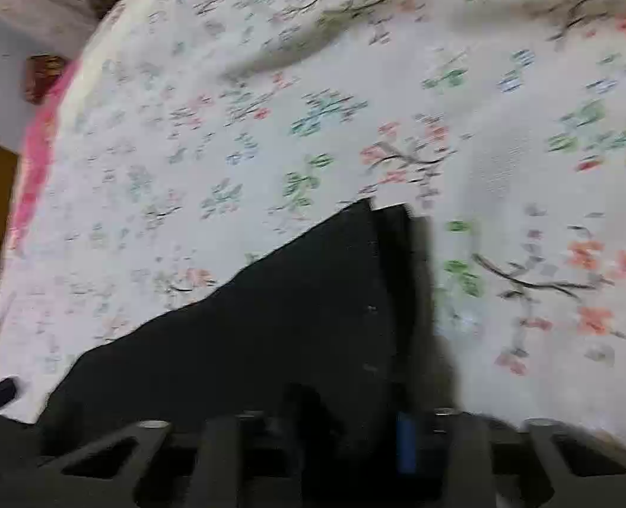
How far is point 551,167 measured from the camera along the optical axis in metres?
0.154

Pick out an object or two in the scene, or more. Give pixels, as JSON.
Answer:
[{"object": "black pants", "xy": [280, 334]}]

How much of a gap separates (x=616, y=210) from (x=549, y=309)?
0.147ft

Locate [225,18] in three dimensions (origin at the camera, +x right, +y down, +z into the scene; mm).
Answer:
(-87, -229, 376)

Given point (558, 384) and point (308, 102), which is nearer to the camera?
point (558, 384)

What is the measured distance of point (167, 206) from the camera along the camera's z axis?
360mm

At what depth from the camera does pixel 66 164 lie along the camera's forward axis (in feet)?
2.174

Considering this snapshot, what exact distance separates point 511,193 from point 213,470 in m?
0.149

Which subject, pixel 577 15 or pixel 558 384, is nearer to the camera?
pixel 558 384

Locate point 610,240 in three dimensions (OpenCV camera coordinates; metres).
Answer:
(0.103, -0.006, 0.127)

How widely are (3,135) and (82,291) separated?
1874 millimetres

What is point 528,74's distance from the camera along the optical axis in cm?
17.4

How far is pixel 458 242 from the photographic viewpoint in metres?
0.169

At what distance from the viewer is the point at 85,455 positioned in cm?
7.0

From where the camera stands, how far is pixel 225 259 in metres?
0.272

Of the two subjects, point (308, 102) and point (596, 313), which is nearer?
point (596, 313)

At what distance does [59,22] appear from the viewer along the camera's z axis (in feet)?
5.391

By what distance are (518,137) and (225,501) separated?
174 mm
